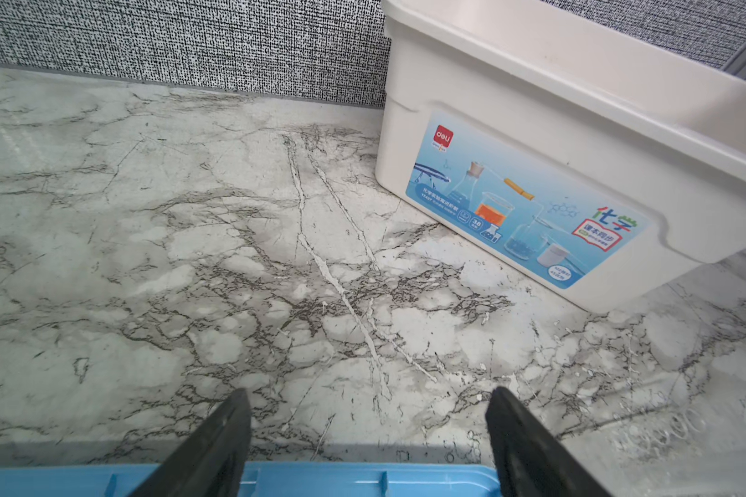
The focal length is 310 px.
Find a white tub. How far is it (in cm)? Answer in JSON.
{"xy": [581, 114], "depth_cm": 20.3}
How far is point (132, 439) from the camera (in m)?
0.178
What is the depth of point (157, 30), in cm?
40.1
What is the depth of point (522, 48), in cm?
37.5
